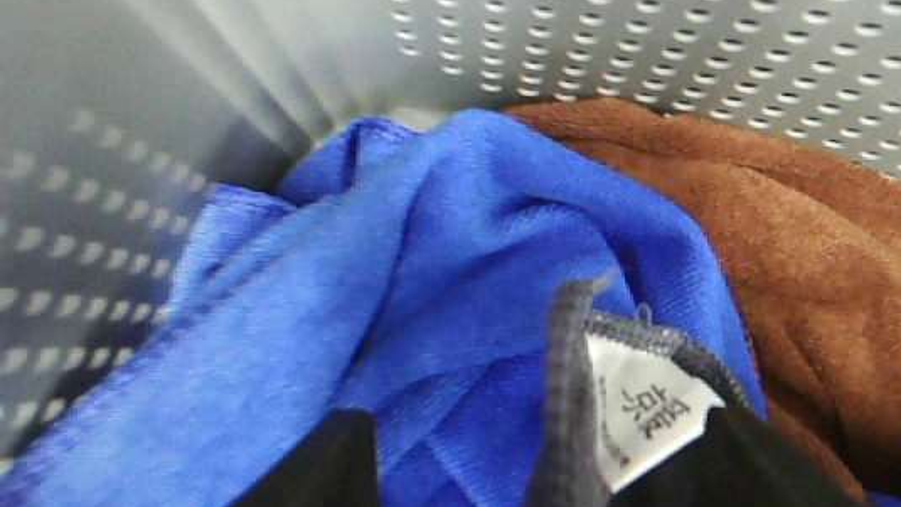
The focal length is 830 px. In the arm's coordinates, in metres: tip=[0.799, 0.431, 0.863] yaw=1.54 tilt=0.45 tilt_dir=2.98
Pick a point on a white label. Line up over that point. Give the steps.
White label: at (645, 411)
Where the gripper would land: (528, 453)
Error right in the image ~ 0.022 m
Error up in the image ~ 0.006 m
Image right, in the arm's axes = (cos(yaw), sin(yaw)) = (cos(1.54), sin(1.54)) = (0.031, 1.000)
Image up, in the arm's axes = (-sin(yaw), cos(yaw)) = (-1.000, 0.031)
Move = error right * image right + error up * image up = 0.022 * (0.031, 1.000) + 0.006 * (-1.000, 0.031) = (-0.005, 0.022) m
New position = tip + move = (0.799, 0.431) + (-0.005, 0.022) = (0.794, 0.453) m
Distance to move = sqrt((-0.005)**2 + 0.022**2) = 0.023 m
Lined up before moving (within 0.02 m)? 0.023 >= 0.02, so no
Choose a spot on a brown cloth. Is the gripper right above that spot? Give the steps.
Brown cloth: at (807, 255)
Where the gripper would land: (528, 453)
Error right in the image ~ 0.079 m
Error up in the image ~ 0.040 m
Image right, in the arm's axes = (cos(yaw), sin(yaw)) = (cos(1.54), sin(1.54)) = (0.031, 1.000)
Image up, in the arm's axes = (-sin(yaw), cos(yaw)) = (-1.000, 0.031)
Move = error right * image right + error up * image up = 0.079 * (0.031, 1.000) + 0.040 * (-1.000, 0.031) = (-0.038, 0.080) m
New position = tip + move = (0.799, 0.431) + (-0.038, 0.080) = (0.761, 0.511) m
Distance to move = sqrt((-0.038)**2 + 0.080**2) = 0.089 m
Lined up (within 0.02 m)? 0.089 >= 0.02, so no
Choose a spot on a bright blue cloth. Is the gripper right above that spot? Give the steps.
Bright blue cloth: at (386, 304)
Where the gripper would land: (528, 453)
Error right in the image ~ -0.027 m
Error up in the image ~ 0.025 m
Image right, in the arm's axes = (cos(yaw), sin(yaw)) = (cos(1.54), sin(1.54)) = (0.031, 1.000)
Image up, in the arm's axes = (-sin(yaw), cos(yaw)) = (-1.000, 0.031)
Move = error right * image right + error up * image up = -0.027 * (0.031, 1.000) + 0.025 * (-1.000, 0.031) = (-0.026, -0.026) m
New position = tip + move = (0.799, 0.431) + (-0.026, -0.026) = (0.773, 0.405) m
Distance to move = sqrt((-0.026)**2 + (-0.026)**2) = 0.037 m
Lined up (within 0.02 m)? 0.037 >= 0.02, so no
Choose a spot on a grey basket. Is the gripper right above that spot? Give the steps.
Grey basket: at (758, 34)
Where the gripper would land: (528, 453)
Error right in the image ~ 0.049 m
Error up in the image ~ 0.082 m
Image right, in the arm's axes = (cos(yaw), sin(yaw)) = (cos(1.54), sin(1.54)) = (0.031, 1.000)
Image up, in the arm's axes = (-sin(yaw), cos(yaw)) = (-1.000, 0.031)
Move = error right * image right + error up * image up = 0.049 * (0.031, 1.000) + 0.082 * (-1.000, 0.031) = (-0.080, 0.052) m
New position = tip + move = (0.799, 0.431) + (-0.080, 0.052) = (0.719, 0.483) m
Distance to move = sqrt((-0.080)**2 + 0.052**2) = 0.095 m
Lined up (within 0.02 m)? 0.095 >= 0.02, so no
